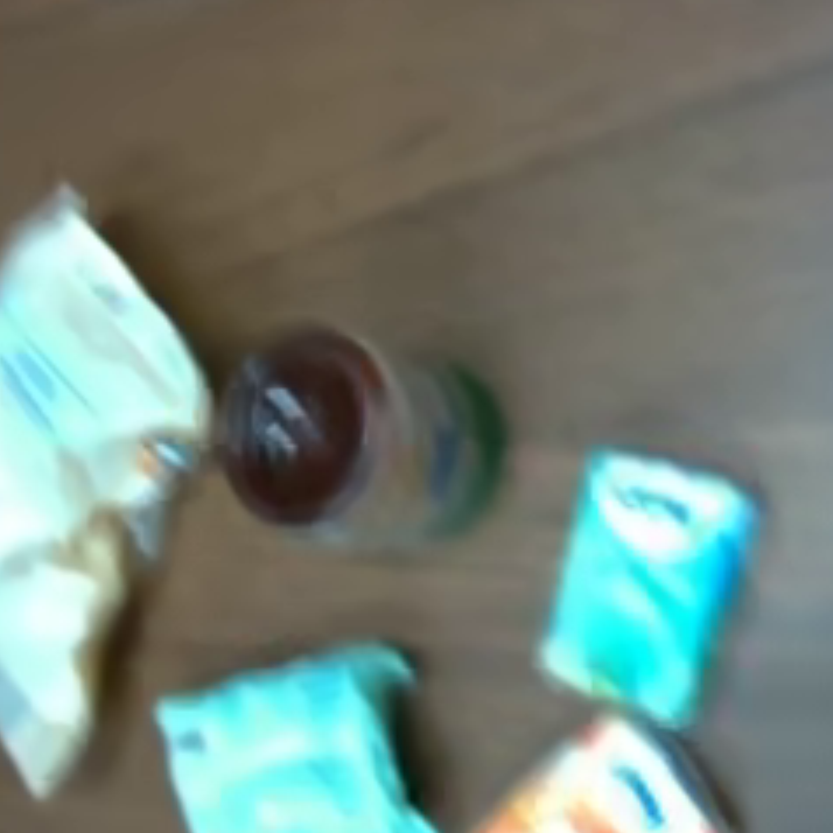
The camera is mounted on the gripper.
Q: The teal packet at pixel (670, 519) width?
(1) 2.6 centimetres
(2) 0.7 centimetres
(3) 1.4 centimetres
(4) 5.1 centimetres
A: (4)
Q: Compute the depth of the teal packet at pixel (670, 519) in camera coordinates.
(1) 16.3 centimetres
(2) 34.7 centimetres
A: (2)
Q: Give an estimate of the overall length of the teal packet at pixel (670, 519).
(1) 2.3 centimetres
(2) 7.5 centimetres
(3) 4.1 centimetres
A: (2)
